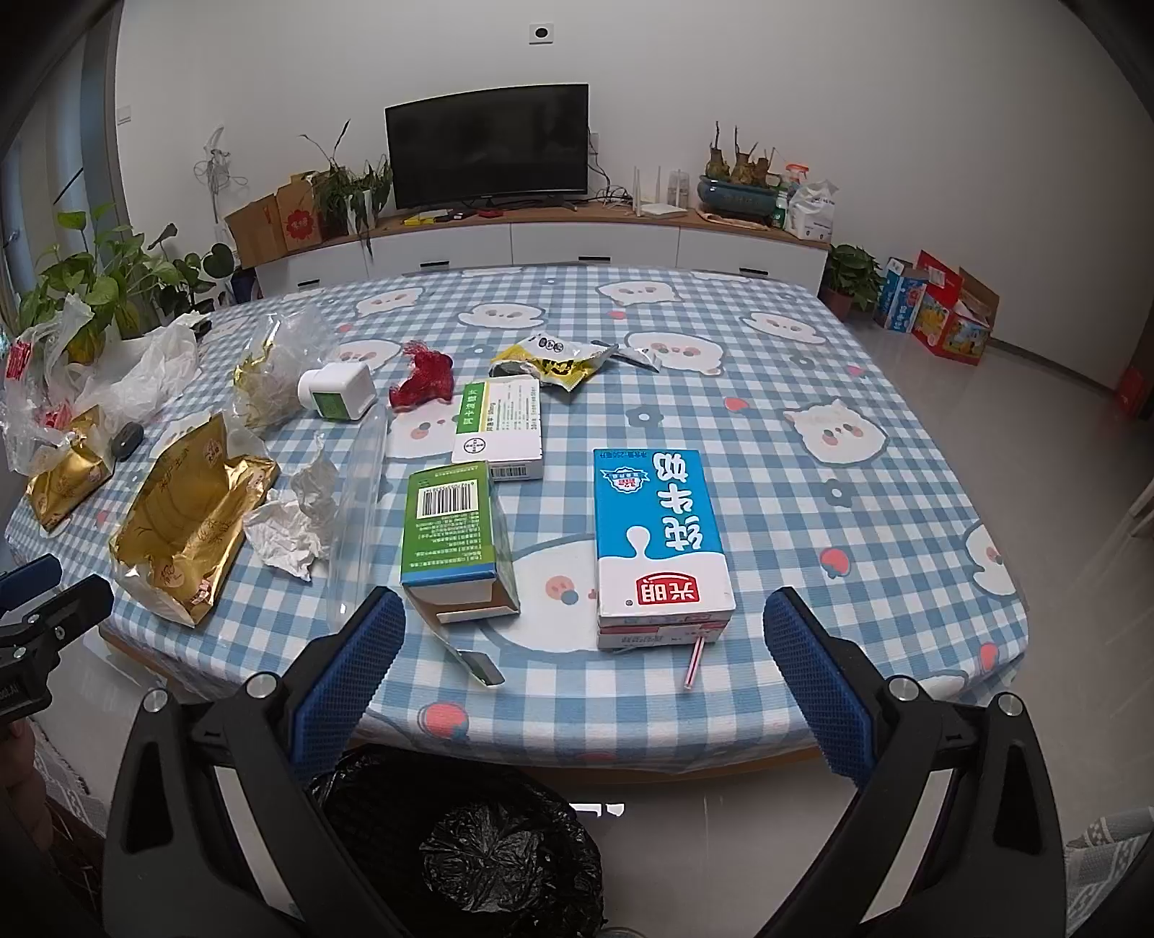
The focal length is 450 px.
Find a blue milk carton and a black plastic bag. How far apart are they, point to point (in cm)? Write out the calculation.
Blue milk carton: pixel (663, 571), depth ≈ 20.5 cm
Black plastic bag: pixel (382, 799), depth ≈ 34.4 cm
Difference across the image ≈ 40.3 cm
Depth difference = 34.4 - 20.5 = 13.9 cm
Distance = sqrt(difference across the image^2 + depth difference^2) = sqrt(40.3^2 + 13.9^2) = 42.6 cm
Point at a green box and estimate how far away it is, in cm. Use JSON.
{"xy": [454, 552], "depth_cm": 20.2}
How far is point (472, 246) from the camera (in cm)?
135.8
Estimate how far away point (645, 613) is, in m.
0.19
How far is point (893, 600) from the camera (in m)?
0.23
